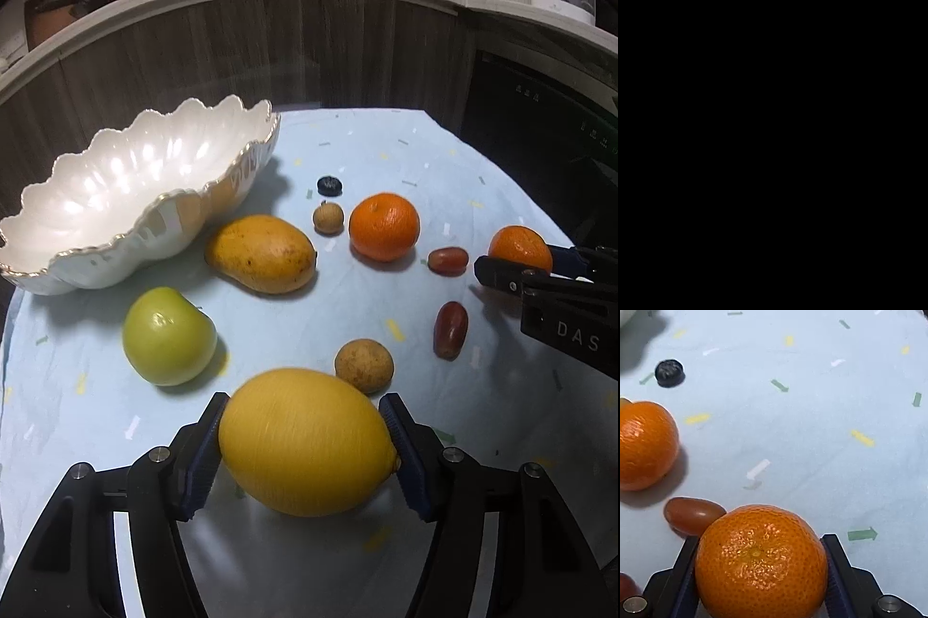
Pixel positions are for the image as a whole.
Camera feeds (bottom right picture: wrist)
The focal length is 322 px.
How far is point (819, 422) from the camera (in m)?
0.188
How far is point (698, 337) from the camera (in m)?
0.255
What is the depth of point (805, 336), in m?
0.252
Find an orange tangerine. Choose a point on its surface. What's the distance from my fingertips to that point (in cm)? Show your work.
Where the fingertips would meet: pixel (763, 548), depth: about 12.9 cm
Orange tangerine: pixel (762, 569), depth: about 8.8 cm
Forward = object depth - fingertip depth = 8.8 - 12.9 = -4.1 cm
Right of the fingertips: about 0.0 cm
Down from the fingertips: about -0.5 cm
Distance = sqrt(forward^2 + right^2 + down^2) = sqrt((-4.1)^2 + 0.0^2 + (-0.5)^2) = 4.1 cm
